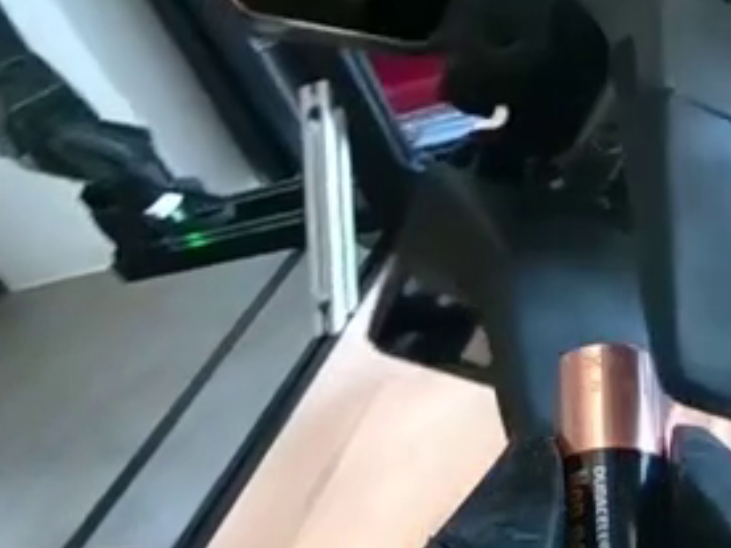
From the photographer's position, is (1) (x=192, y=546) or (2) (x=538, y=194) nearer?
(2) (x=538, y=194)

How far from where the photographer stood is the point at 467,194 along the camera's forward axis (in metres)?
0.16

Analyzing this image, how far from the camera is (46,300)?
3421mm

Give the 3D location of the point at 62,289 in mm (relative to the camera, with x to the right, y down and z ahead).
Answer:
(-1087, 65, 3427)

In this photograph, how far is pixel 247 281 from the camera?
2.69 metres

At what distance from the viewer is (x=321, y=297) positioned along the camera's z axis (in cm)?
51.5

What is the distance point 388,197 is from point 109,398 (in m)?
2.09

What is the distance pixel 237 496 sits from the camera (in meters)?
0.42

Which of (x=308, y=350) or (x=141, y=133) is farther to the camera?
(x=141, y=133)

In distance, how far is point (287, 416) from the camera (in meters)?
0.46

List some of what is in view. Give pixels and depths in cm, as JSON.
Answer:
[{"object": "copper-and-black battery", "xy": [602, 506], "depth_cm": 9.1}]

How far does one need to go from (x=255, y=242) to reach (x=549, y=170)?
50.8 cm

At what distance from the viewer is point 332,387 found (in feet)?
1.51

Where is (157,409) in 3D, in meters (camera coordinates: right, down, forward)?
(-0.511, 0.345, 2.298)

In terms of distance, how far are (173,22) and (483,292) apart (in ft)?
9.24

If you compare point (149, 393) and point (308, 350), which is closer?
point (308, 350)

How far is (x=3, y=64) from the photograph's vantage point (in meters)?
0.64

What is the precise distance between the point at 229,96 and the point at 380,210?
7.906ft
